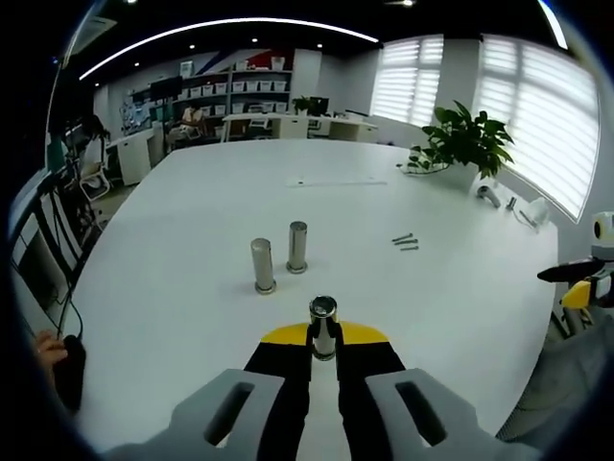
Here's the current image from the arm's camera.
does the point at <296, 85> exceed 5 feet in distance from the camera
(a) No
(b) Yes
(b)
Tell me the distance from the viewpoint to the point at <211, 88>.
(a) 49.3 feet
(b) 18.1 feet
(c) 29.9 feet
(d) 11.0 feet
(d)
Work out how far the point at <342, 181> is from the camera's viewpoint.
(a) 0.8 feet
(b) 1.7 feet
(b)
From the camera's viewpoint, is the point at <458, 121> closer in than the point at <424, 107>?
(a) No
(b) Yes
(b)
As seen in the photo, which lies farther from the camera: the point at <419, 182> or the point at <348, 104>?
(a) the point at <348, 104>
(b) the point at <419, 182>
(a)
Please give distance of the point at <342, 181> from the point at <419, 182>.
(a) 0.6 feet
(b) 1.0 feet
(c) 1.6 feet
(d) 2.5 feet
(b)
